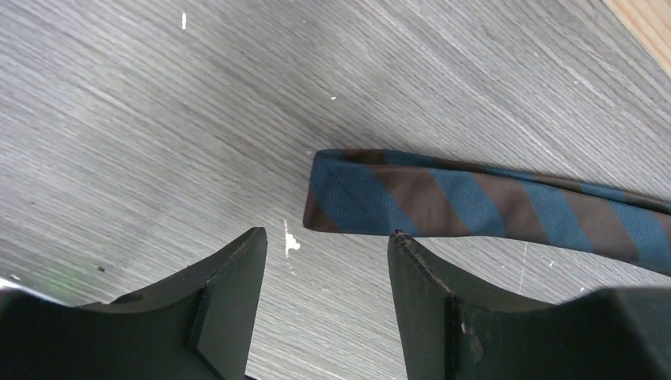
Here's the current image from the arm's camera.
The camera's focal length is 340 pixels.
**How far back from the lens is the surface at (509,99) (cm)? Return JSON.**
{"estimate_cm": 17.8}

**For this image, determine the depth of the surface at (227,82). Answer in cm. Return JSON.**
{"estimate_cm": 16.2}

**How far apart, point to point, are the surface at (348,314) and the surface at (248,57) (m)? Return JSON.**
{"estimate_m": 0.160}

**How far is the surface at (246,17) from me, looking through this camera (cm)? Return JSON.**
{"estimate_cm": 15.3}

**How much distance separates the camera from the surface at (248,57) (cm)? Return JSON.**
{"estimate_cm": 15.9}

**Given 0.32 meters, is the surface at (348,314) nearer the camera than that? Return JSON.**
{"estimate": true}

